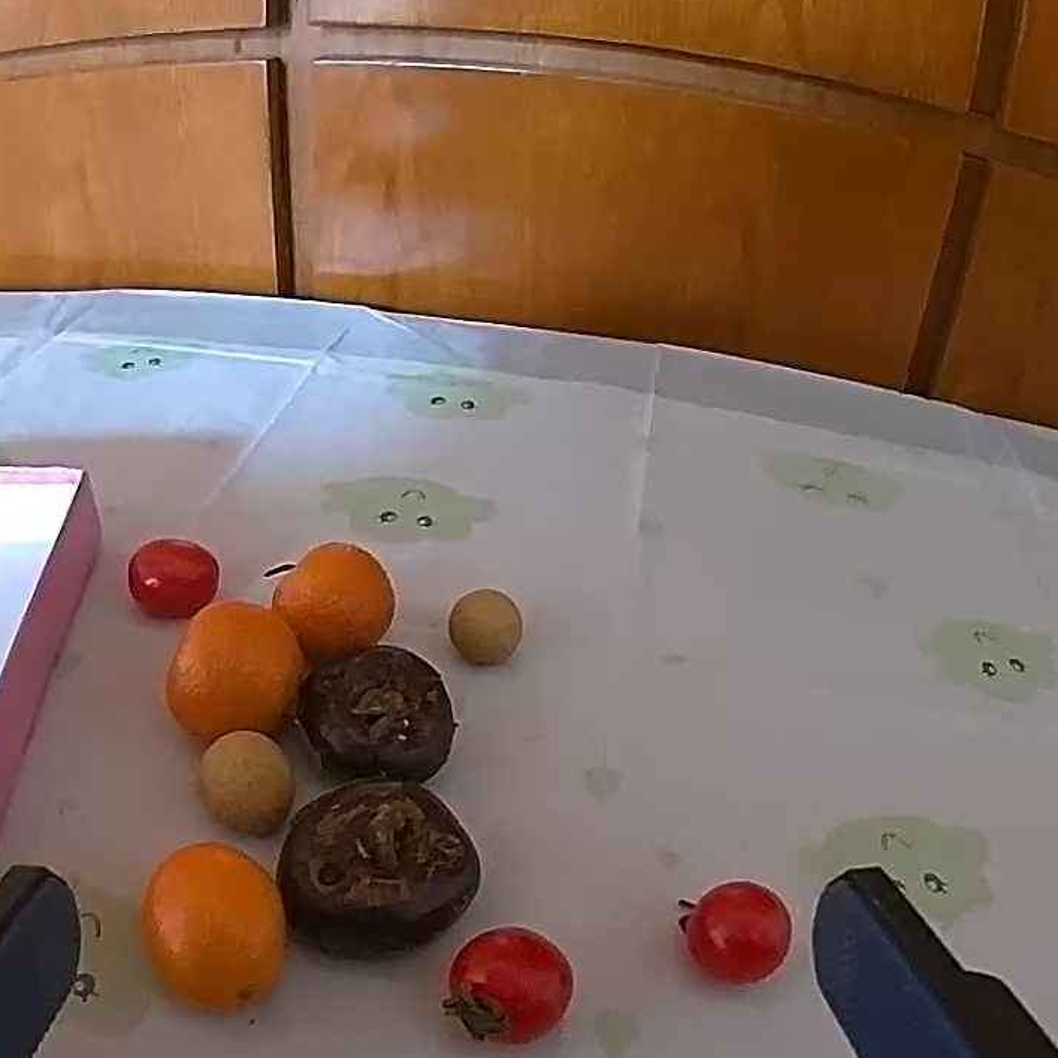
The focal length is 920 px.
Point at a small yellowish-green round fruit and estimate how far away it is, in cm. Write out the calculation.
Position in the image: (242, 776)
Edge pixels: (198, 783), (292, 783)
Size in pixels = 292 - 198 = 94 px
Real size: about 2.6 cm
Distance = focal length * real size / size in pixels = 920 * 2.6 / 94 = 25.4 cm
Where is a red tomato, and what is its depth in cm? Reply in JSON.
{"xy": [508, 979], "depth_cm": 18.9}
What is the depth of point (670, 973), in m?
0.214
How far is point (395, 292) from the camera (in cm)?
52.5
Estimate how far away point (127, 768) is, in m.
0.255
